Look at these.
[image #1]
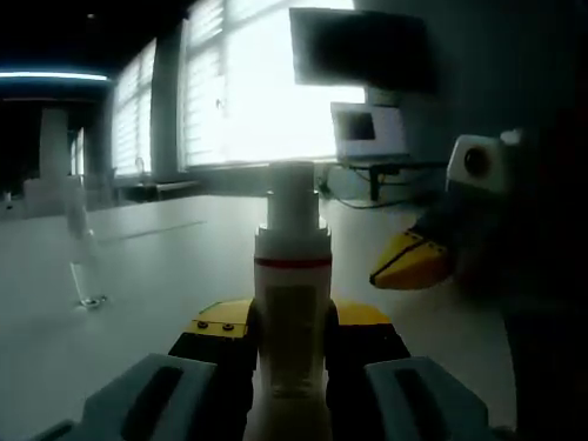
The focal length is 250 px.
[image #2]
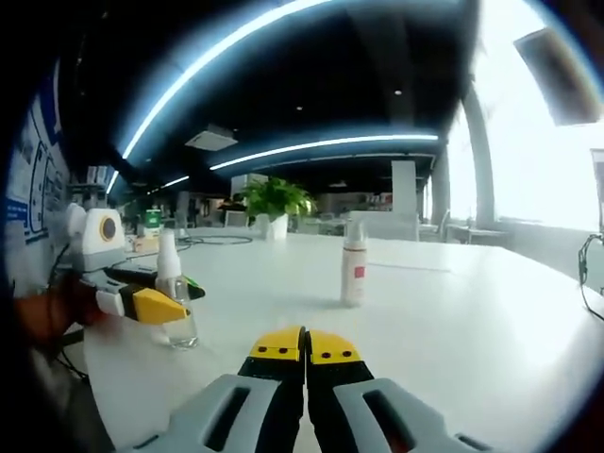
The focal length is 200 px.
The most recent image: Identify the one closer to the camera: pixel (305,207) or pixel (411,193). pixel (305,207)
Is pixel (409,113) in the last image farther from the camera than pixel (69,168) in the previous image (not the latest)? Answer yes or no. no
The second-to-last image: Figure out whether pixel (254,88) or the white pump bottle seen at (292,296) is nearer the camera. the white pump bottle seen at (292,296)
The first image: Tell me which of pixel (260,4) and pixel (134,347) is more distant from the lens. pixel (260,4)
